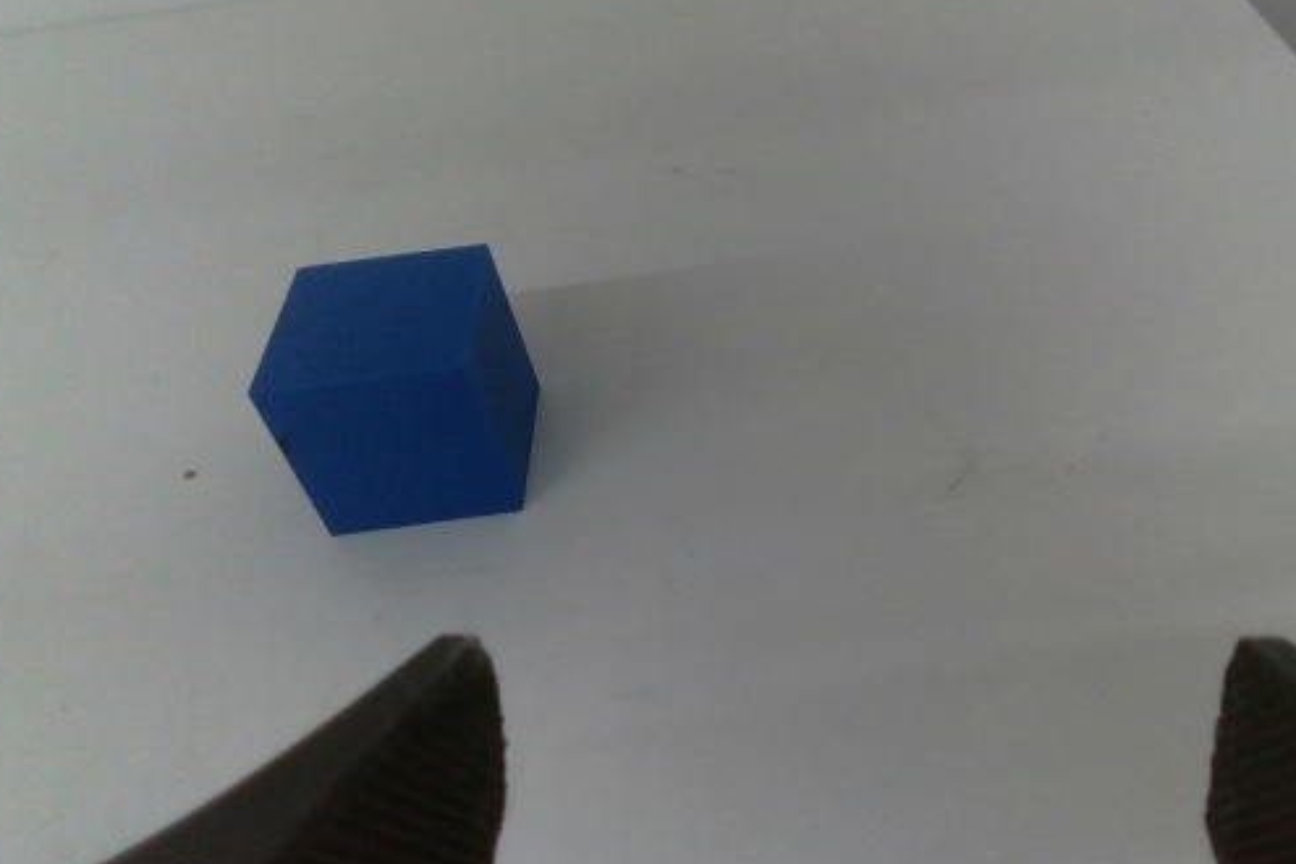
Q: Measure the width of the blue cube from the image. Report lengths in inches.
A: Approximately 3.0 in
Q: In this picture, how far from the camera is the blue cube (inches)?
A: Approximately 10.9 in
